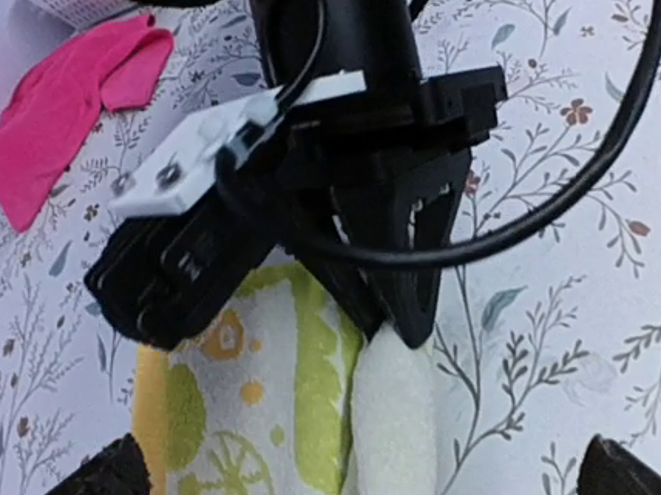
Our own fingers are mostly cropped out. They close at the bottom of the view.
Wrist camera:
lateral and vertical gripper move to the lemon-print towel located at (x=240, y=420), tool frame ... Left: 6 cm; down: 10 cm
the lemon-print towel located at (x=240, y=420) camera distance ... 23 cm
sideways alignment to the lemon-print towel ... Left: 6 cm
